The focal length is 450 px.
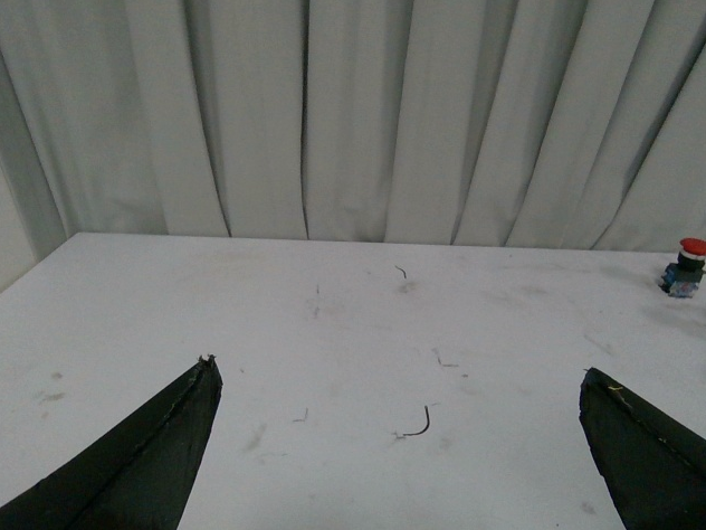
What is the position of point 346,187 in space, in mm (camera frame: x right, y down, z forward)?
(-9, -111, 644)

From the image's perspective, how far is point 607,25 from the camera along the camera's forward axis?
0.51 m

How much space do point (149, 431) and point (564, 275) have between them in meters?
0.66

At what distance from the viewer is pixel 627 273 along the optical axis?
0.66 m

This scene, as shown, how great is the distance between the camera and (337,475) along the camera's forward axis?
35.9 cm

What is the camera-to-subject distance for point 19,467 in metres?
0.36

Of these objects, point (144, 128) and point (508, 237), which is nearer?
point (144, 128)

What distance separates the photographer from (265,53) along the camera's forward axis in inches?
21.30

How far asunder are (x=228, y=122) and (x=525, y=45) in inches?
15.07

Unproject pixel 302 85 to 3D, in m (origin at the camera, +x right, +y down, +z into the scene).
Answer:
(-0.065, -0.227, 0.567)

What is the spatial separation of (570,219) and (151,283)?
0.61 metres

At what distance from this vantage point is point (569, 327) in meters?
0.54

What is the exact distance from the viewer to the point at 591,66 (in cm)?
53.9

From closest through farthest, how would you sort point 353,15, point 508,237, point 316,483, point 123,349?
point 316,483
point 123,349
point 353,15
point 508,237

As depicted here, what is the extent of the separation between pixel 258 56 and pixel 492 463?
1.675 feet

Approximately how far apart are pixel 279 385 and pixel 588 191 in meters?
0.51

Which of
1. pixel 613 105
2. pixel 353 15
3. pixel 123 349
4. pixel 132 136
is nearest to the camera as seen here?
pixel 123 349

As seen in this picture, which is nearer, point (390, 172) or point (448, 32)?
point (448, 32)

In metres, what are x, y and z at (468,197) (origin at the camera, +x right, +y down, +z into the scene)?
(0.168, -0.098, 0.650)

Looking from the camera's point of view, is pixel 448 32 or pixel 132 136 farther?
pixel 132 136

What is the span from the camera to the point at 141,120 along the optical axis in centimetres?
59.8

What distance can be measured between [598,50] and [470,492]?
1.679 ft

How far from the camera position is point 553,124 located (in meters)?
0.58
